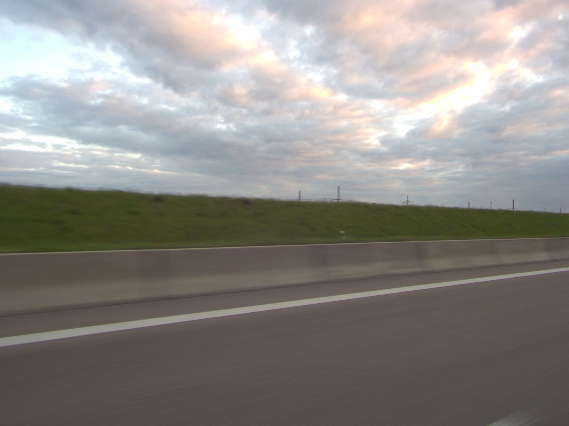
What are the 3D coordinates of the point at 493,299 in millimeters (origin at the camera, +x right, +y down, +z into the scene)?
(3841, 1535, 6607)

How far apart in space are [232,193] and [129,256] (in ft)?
103

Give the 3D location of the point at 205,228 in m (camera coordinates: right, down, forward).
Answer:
(-6.49, 1.22, 29.08)

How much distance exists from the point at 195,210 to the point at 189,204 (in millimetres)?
1003

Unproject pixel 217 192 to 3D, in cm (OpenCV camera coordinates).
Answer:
(-669, -195, 3547)

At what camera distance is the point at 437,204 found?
177 feet

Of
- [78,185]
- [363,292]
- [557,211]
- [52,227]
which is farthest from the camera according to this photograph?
[557,211]

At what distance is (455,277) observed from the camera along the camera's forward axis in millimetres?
8785

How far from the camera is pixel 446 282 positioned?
810 cm

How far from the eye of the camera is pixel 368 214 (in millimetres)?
41729

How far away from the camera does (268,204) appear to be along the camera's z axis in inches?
1431

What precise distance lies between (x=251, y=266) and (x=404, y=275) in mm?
3998

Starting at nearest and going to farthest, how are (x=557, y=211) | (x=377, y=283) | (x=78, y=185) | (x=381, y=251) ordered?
(x=377, y=283) → (x=381, y=251) → (x=78, y=185) → (x=557, y=211)

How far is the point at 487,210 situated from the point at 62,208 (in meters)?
58.7

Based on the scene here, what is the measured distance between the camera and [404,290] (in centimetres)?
717

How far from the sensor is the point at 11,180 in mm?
26545

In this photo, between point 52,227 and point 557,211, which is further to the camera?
point 557,211

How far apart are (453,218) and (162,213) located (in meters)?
39.4

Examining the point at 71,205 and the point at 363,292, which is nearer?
the point at 363,292

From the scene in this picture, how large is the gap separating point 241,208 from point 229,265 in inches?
1083

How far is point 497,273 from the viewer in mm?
9593

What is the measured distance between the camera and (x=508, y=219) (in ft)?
190

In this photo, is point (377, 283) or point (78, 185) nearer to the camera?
point (377, 283)
